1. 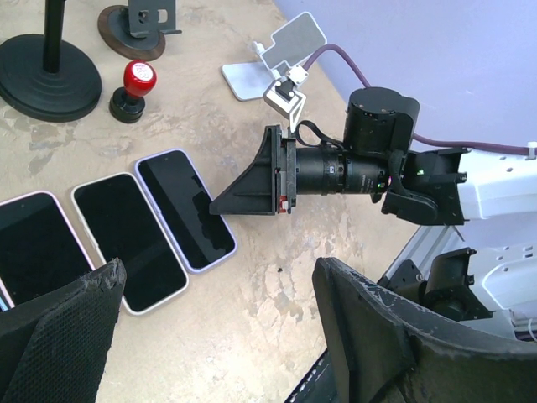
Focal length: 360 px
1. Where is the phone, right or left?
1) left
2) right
1
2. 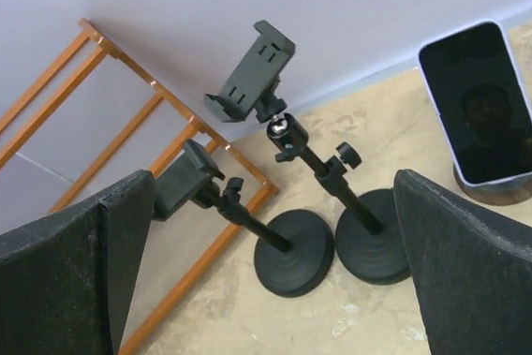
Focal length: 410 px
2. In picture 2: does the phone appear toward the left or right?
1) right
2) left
1
